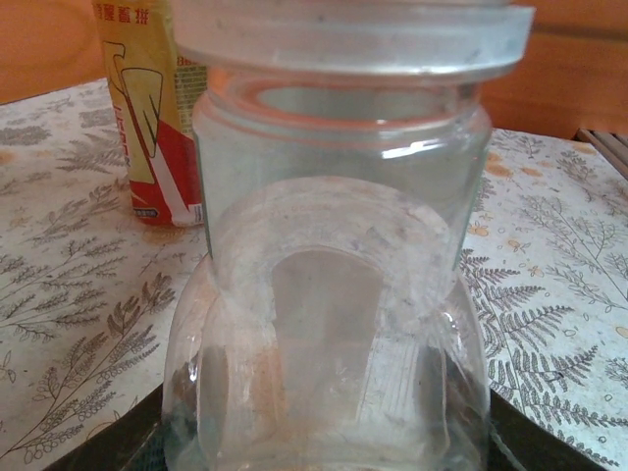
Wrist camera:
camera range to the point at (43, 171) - 31.7 centimetres
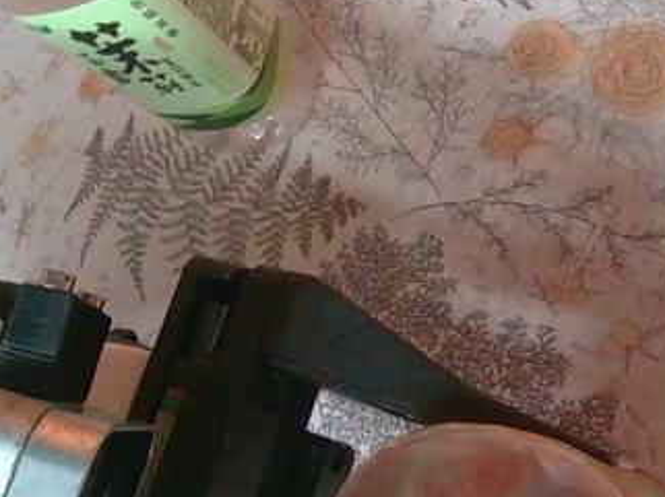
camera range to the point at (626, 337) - 27.2 centimetres
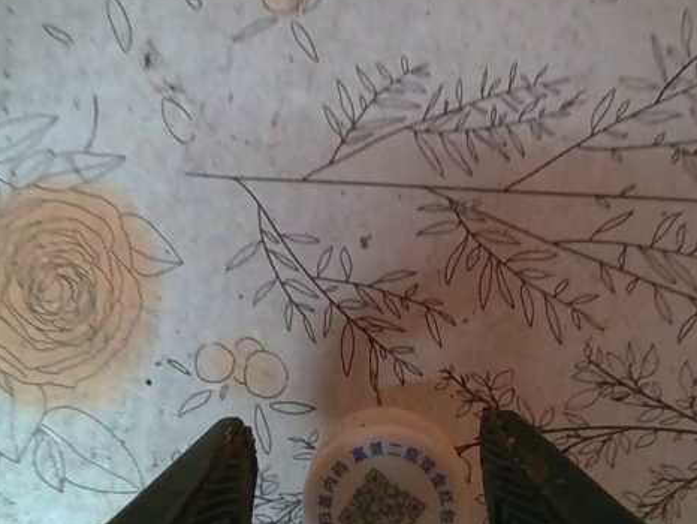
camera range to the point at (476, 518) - 11.2 centimetres
